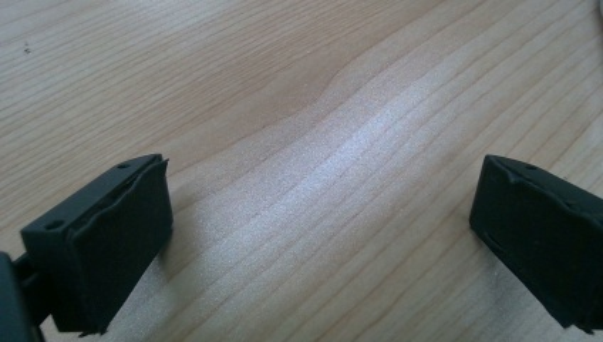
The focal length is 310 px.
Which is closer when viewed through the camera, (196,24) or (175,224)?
(175,224)

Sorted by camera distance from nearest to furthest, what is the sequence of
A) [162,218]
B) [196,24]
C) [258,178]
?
[162,218]
[258,178]
[196,24]

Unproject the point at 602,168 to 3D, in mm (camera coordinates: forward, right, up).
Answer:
(106, 104, 1)

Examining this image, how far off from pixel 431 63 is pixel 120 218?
0.391 ft

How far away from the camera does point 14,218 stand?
9.7 cm

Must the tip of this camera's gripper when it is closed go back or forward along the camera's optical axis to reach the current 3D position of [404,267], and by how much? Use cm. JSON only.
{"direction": "back", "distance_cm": 1.9}

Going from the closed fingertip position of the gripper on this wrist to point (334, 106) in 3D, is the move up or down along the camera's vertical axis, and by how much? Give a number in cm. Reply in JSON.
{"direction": "up", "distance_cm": 2.6}

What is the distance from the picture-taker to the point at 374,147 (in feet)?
0.354

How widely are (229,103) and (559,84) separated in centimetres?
12.8

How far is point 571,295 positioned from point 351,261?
0.050 m

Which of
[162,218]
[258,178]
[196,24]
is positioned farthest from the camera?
[196,24]

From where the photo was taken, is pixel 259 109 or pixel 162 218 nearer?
pixel 162 218

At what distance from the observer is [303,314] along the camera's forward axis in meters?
0.088

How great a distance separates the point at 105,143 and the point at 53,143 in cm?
1.8

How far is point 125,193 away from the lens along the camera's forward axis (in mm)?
65

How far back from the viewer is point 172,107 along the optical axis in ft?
0.371

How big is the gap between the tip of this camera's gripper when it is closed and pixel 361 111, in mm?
27

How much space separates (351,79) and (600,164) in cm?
9.2

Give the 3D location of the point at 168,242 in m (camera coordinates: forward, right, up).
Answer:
(0.095, -0.041, -0.022)

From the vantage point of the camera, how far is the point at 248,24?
0.129m

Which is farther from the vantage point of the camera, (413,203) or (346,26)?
(346,26)

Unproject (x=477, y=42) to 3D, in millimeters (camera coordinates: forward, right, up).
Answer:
(127, 73, 54)

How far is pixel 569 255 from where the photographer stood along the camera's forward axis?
6.2 centimetres

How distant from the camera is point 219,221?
98 millimetres

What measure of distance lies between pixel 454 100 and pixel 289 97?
2.45 inches

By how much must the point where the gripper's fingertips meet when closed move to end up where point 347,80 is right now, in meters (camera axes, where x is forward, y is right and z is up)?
(0.007, 0.008, 0.037)

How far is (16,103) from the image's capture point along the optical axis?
11.3cm
